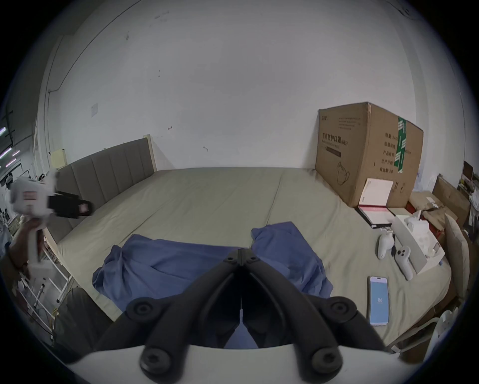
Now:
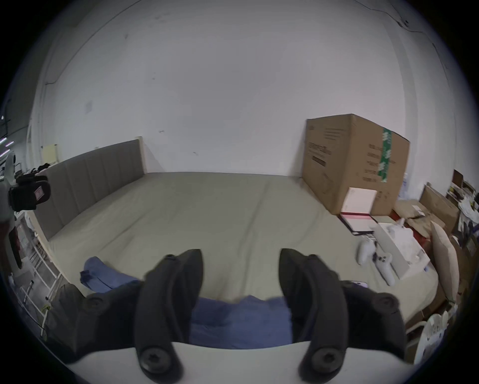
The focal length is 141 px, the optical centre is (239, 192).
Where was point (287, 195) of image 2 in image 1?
[302, 187]
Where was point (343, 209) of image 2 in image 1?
[360, 201]
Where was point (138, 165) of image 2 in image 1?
[147, 163]
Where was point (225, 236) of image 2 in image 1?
[241, 232]
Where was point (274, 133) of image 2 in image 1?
[286, 125]
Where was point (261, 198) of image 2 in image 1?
[276, 192]
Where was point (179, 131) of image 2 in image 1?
[188, 126]
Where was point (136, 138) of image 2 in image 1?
[144, 136]
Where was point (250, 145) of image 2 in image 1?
[262, 137]
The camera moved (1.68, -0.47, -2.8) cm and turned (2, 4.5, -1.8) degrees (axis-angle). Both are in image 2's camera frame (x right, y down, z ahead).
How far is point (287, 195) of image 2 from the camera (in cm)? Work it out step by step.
Same point in image 1: (302, 187)
Lens distortion: small
With the camera's turn undone = (302, 187) rotated by (-2, -4.5, 1.8) degrees = (289, 194)
Shift in x = 289 − 287 = 2 px, too small to triangulate
Depth by eye ≈ 81.3 cm
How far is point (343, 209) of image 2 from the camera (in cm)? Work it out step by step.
Same point in image 1: (360, 201)
Lens distortion: too large to triangulate
Depth by eye ≈ 59.6 cm
